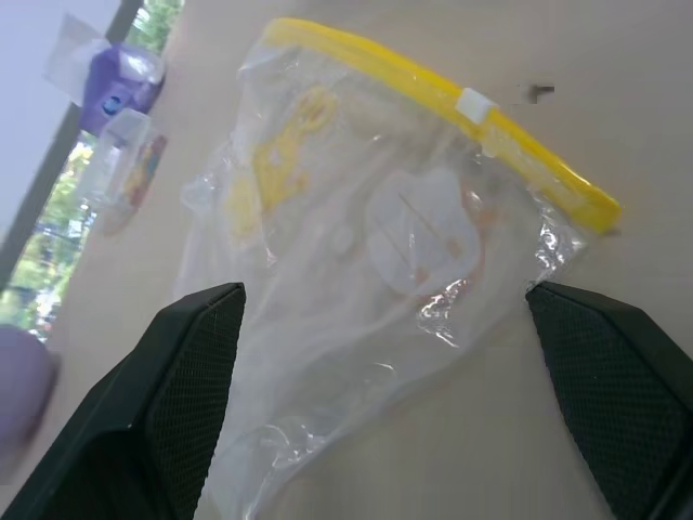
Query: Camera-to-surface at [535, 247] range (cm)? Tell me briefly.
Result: Estimated at 9.8 cm.
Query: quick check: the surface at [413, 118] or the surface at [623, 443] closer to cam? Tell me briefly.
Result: The surface at [623, 443], by the look of it.
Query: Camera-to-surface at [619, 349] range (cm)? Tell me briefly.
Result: Close to 6.9 cm.
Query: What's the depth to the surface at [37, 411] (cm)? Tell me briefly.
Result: Roughly 34.7 cm from the viewpoint.
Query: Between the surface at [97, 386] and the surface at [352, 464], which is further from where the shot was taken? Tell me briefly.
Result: The surface at [352, 464], it's more distant.
